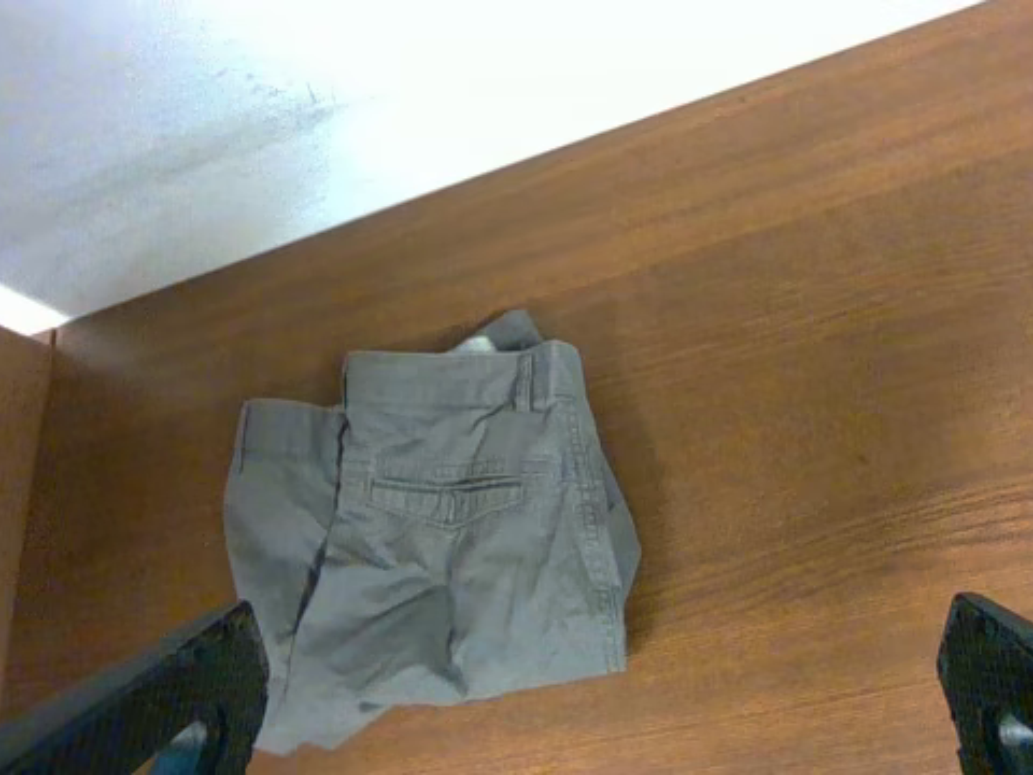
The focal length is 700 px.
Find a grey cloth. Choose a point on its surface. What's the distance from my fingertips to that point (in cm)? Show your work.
Where the fingertips would meet: at (602, 636), depth: about 9.5 cm
Grey cloth: at (431, 530), depth: about 48.8 cm
Ahead = object depth - fingertip depth = 48.8 - 9.5 = 39.3 cm
Right of the fingertips: about -12.3 cm
Down from the fingertips: about 6.5 cm
Distance = sqrt(ahead^2 + right^2 + down^2) = sqrt(39.3^2 + (-12.3)^2 + 6.5^2) = 41.7 cm
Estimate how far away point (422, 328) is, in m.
0.601
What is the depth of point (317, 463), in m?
0.499
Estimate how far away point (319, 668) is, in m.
0.436
